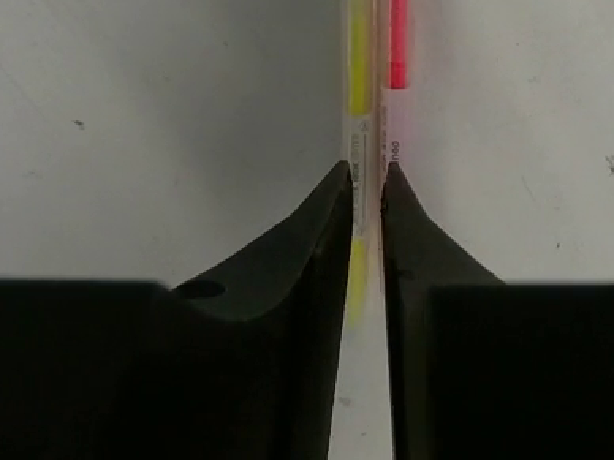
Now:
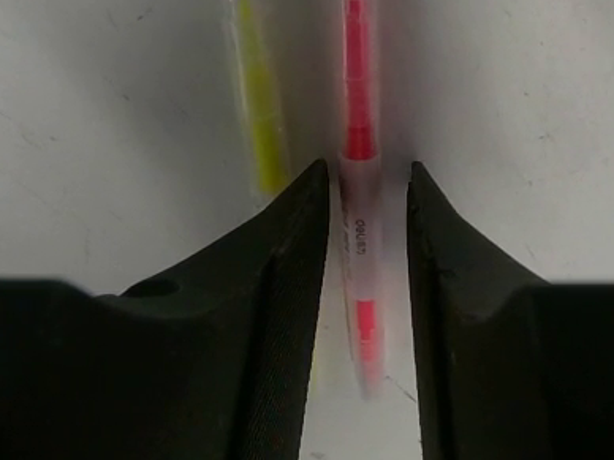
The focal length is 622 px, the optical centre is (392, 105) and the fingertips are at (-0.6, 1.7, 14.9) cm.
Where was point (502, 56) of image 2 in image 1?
[500, 13]
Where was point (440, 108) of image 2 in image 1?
[457, 55]
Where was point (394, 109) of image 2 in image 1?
[426, 58]
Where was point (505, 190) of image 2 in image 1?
[504, 127]
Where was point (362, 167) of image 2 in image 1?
[399, 94]
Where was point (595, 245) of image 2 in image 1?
[576, 178]
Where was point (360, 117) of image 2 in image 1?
[398, 54]
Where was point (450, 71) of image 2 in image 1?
[464, 25]
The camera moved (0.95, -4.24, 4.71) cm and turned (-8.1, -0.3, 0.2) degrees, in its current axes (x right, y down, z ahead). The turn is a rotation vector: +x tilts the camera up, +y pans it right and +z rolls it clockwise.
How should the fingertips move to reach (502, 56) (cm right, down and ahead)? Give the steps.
Match in image 1: (500, 13)
Lens distortion: small
Without the rotation = (500, 13) rotated by (8.1, 0.3, -0.2) degrees = (506, -80)
Parallax in y = -80 - 56 = -136 px
Pixels from centre = -80 - 105 = -185 px
Depth = (focal length * move down - pixels from centre * move ahead) / parallax = (622 * (-4.24) - (-185) * 4.71) / (-136) = (-2637.28 - (-871.35)) / (-136) = -1765.93 / (-136) = 13.0 cm
Right of the camera = (x - centre x) * depth / focal length = (502 - 392) * 13.0 / 622 = 2.3 cm
Down from the camera = (y - centre y) * depth / focal length = (56 - 105) * 13.0 / 622 = -1.0 cm
Offset = (right, down, depth) - fingertips = (2.3, -1.0, 13.0) - (-0.6, 1.7, 14.9) = (2.9, -2.7, -1.9) cm
Would closing now pinch that exact spot? no
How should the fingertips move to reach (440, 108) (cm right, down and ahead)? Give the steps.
Match in image 1: (457, 55)
Lens distortion: small
Without the rotation = (457, 55) rotated by (8.1, 0.3, -0.2) degrees = (461, -35)
Parallax in y = -35 - 108 = -143 px
Pixels from centre = -35 - 105 = -140 px
Depth = (focal length * move down - pixels from centre * move ahead) / parallax = (622 * (-4.24) - (-140) * 4.71) / (-143) = (-2637.28 - (-659.4)) / (-143) = -1977.88 / (-143) = 13.8 cm
Right of the camera = (x - centre x) * depth / focal length = (440 - 392) * 13.8 / 622 = 1.1 cm
Down from the camera = (y - centre y) * depth / focal length = (108 - 105) * 13.8 / 622 = 0.1 cm
Offset = (right, down, depth) - fingertips = (1.1, 0.1, 13.8) - (-0.6, 1.7, 14.9) = (1.7, -1.6, -1.1) cm
Would closing now pinch that exact spot? no
